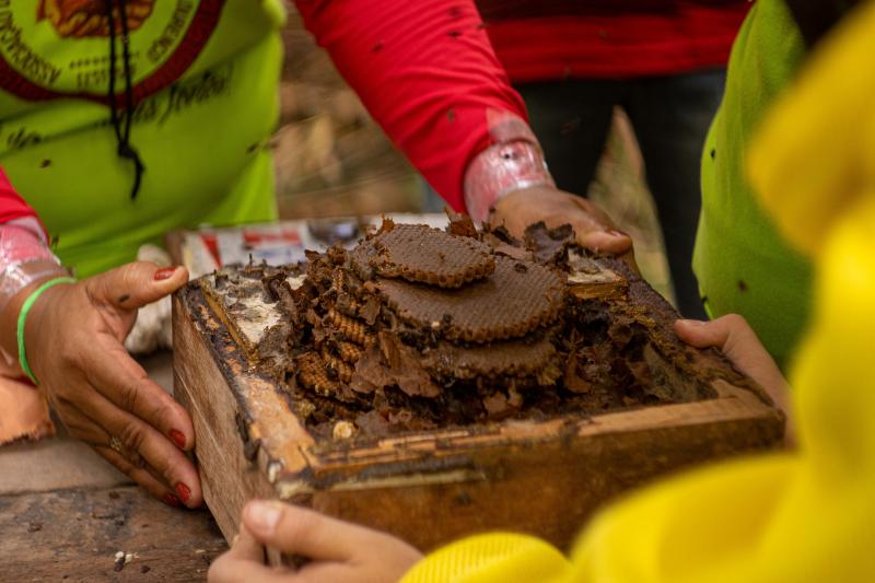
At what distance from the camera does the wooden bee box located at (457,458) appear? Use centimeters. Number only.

76.5

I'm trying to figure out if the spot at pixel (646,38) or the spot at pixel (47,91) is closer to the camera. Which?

spot at pixel (47,91)

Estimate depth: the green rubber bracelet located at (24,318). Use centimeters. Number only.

97.5

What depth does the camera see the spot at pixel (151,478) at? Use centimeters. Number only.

93.5

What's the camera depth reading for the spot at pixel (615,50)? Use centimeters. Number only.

139.2

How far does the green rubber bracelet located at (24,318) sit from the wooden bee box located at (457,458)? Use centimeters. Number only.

35.7

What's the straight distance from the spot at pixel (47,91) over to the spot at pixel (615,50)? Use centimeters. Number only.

54.3

